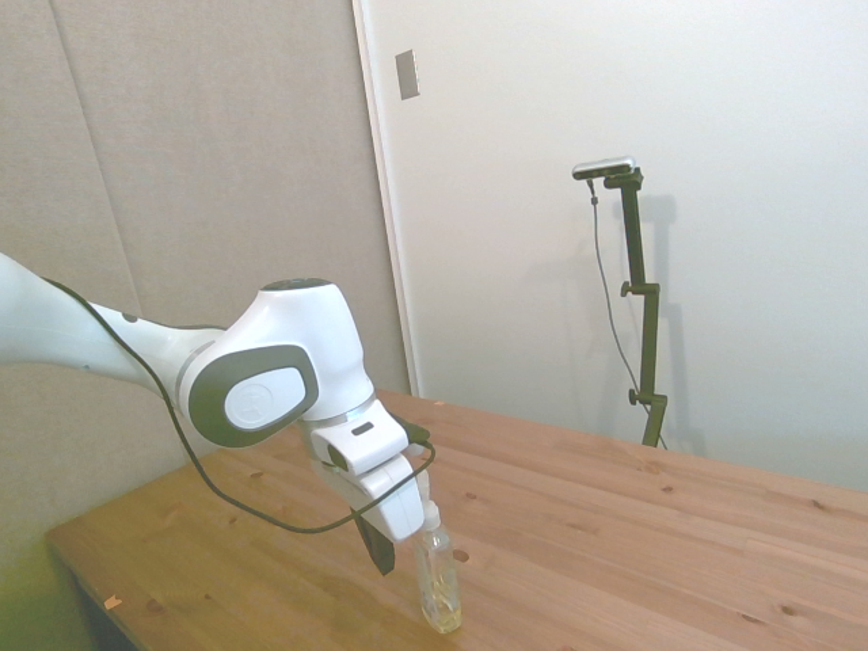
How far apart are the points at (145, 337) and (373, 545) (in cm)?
32.3
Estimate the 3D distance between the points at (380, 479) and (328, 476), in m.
0.14
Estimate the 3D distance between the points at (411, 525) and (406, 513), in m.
0.01
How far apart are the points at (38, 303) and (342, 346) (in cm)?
24.0
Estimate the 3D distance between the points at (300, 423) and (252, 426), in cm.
8.2
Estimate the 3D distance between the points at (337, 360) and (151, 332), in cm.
18.2
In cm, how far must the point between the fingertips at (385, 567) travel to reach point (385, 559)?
2.4
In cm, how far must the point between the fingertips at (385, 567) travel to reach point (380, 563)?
2.5
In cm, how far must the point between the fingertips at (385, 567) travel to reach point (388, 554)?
2.9
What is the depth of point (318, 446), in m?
0.52
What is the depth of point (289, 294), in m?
0.48
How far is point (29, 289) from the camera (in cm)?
39.0
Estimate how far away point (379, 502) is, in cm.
48.7
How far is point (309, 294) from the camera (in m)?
0.49
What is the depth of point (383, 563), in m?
0.60
